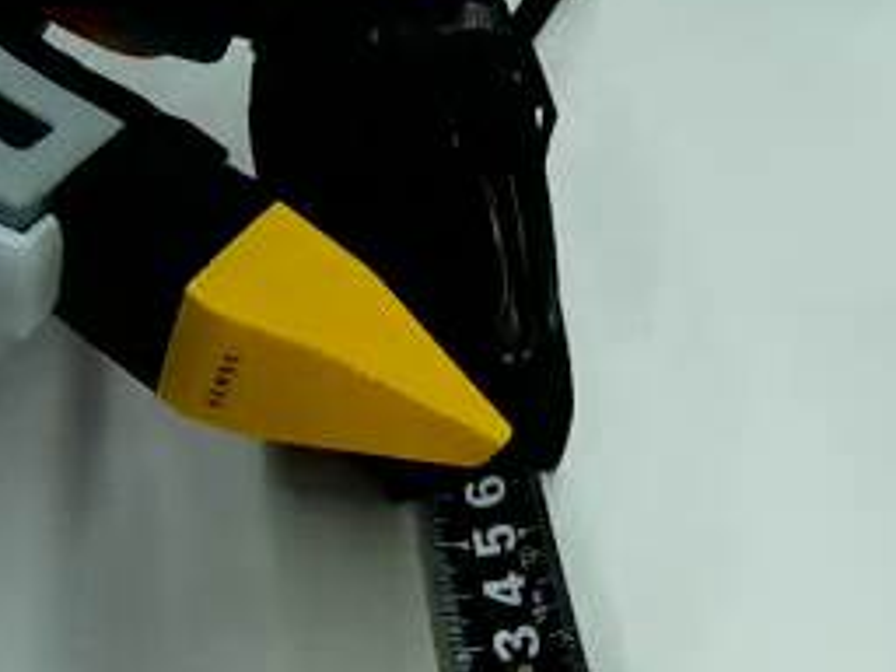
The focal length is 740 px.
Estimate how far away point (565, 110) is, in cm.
20.6
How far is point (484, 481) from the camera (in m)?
0.14
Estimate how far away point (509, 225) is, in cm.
11.8
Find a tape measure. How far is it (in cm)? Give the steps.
Location: (502, 607)
Edges: (445, 665), (577, 630)
Size in pixels = sqrt((577 - 445)^2 + (665 - 630)^2) = 137 px
Physical size: about 2.3 cm
Distance = focal length * physical size / size in pixels = 740 * 2.3 / 137 = 12.4 cm
